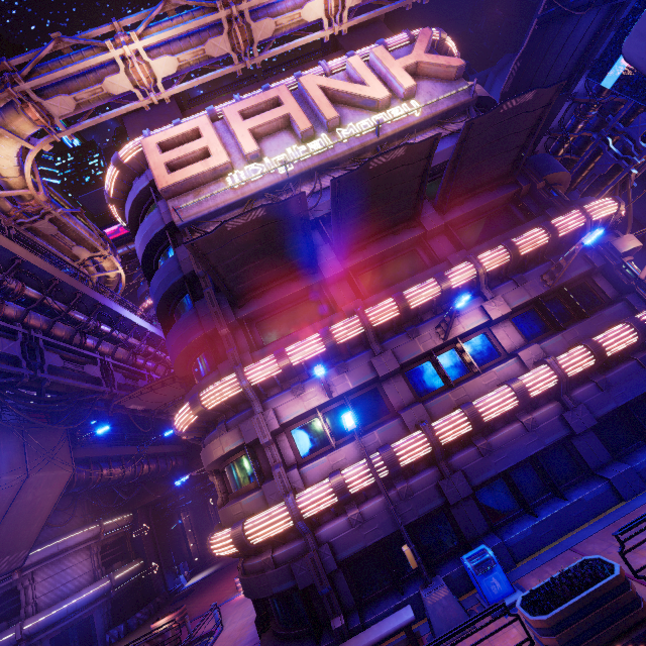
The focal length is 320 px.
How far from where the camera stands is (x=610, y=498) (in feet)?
34.3

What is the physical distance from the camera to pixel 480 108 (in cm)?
1773

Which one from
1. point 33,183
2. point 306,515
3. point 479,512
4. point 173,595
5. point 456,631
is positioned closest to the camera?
point 456,631

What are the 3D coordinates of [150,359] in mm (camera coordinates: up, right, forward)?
(-3153, -14727, 27641)

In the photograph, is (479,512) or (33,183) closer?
(479,512)

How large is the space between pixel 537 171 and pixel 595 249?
14.7ft

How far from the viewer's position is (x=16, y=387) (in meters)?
14.8

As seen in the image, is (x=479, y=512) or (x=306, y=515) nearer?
(x=306, y=515)

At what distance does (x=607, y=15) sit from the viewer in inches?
527

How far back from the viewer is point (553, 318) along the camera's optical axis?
1334 centimetres

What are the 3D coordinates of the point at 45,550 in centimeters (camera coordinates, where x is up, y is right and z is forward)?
(-1866, -2272, 2648)

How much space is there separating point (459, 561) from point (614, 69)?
20957 mm

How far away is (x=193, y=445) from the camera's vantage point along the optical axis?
36.7 metres

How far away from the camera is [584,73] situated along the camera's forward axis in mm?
15227

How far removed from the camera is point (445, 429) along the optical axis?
1068 cm

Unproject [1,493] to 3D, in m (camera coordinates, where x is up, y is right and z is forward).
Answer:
(-7.80, -14.75, 14.82)

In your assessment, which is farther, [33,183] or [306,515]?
[33,183]

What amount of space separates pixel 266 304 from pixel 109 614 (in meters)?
33.6

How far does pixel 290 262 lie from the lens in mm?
13289

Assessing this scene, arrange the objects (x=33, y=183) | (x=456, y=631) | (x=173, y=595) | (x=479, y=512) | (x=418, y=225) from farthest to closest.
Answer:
(x=173, y=595), (x=33, y=183), (x=418, y=225), (x=479, y=512), (x=456, y=631)

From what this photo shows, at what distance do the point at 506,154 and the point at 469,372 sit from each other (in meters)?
9.29

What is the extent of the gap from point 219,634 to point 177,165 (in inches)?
914

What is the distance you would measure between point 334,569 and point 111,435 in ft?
108
